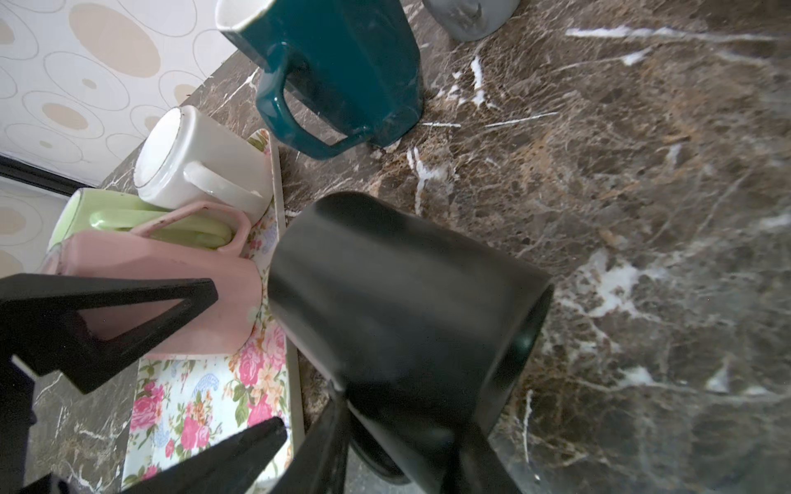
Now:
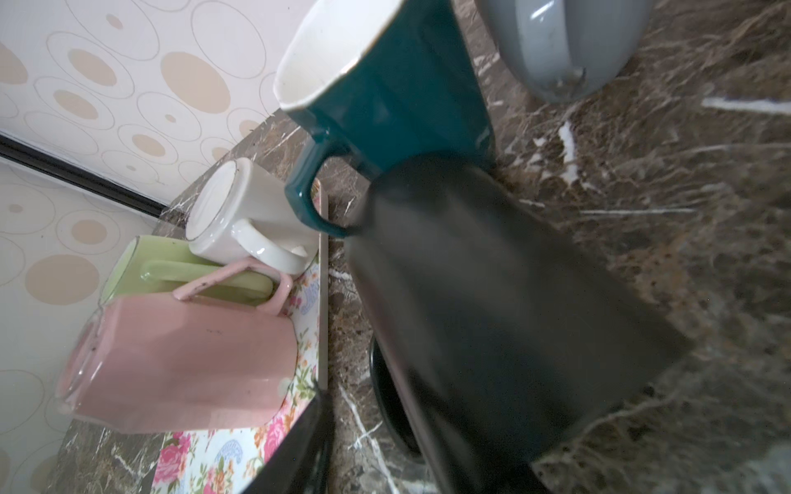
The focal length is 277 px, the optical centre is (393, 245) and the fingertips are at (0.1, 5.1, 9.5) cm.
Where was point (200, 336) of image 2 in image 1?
[165, 264]
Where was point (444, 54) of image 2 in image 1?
out of view
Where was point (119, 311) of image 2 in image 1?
[80, 242]
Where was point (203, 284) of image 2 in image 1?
[161, 222]
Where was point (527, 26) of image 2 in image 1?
out of view
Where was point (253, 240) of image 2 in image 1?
[207, 180]
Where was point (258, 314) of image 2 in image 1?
[219, 254]
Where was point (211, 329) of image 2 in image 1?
[175, 260]
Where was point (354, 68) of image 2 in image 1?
out of view
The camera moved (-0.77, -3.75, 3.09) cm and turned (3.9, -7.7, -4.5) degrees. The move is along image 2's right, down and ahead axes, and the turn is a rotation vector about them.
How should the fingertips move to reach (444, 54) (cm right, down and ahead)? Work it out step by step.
Same point in image 1: out of view, so can't triangulate
Depth by eye ≈ 10.3 cm
Right of the camera ≈ 1.9 cm
Down from the camera ≈ -6.6 cm
Offset = (right, down, depth) - fingertips = (1.9, -6.6, 10.3) - (0.1, 5.1, 9.5) = (1.8, -11.7, 0.8) cm
Is that point where the fingertips would close? no
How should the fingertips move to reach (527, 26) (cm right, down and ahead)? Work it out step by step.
Same point in image 1: out of view, so can't triangulate
Depth by eye ≈ 9.3 cm
Right of the camera ≈ 4.5 cm
Down from the camera ≈ -6.9 cm
Offset = (right, down, depth) - fingertips = (4.5, -6.9, 9.3) - (0.1, 5.1, 9.5) = (4.4, -12.0, -0.2) cm
Is that point where the fingertips would close? no
